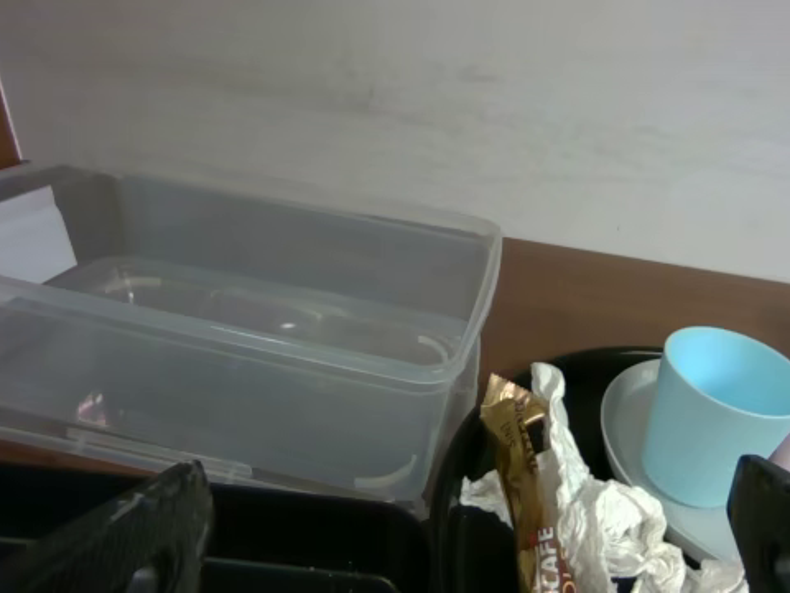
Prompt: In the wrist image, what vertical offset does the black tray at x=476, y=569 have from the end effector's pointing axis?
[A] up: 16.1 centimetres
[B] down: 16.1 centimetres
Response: [B]

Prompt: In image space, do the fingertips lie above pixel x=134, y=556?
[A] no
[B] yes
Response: [B]

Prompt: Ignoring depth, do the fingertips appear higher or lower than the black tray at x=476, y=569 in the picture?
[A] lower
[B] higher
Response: [B]

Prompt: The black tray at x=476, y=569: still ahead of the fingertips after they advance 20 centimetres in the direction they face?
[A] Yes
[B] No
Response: [B]

